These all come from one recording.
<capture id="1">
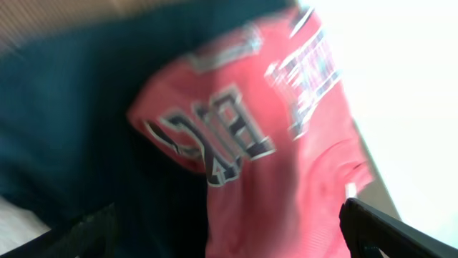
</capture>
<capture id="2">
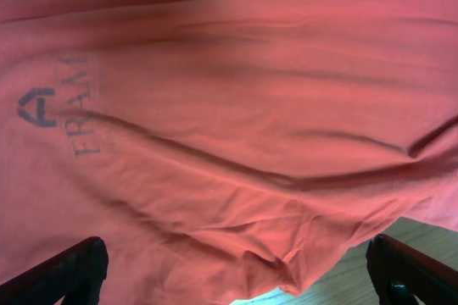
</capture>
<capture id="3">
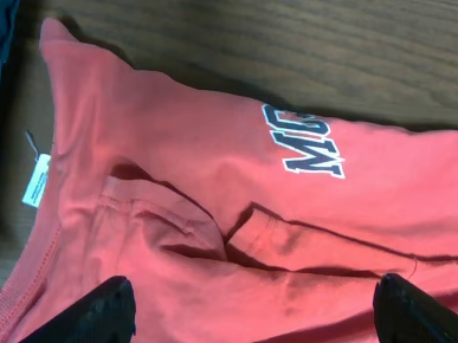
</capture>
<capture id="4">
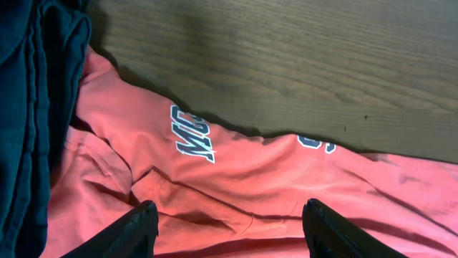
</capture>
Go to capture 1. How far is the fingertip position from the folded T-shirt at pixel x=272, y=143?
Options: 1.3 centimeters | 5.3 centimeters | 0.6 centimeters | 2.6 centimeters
5.3 centimeters
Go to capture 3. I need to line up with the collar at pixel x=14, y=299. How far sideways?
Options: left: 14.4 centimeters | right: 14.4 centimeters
left: 14.4 centimeters
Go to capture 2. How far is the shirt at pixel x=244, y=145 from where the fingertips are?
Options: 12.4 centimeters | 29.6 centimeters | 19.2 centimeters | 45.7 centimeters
19.2 centimeters
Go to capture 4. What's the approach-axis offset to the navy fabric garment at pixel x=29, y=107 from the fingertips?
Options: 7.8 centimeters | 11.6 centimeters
7.8 centimeters
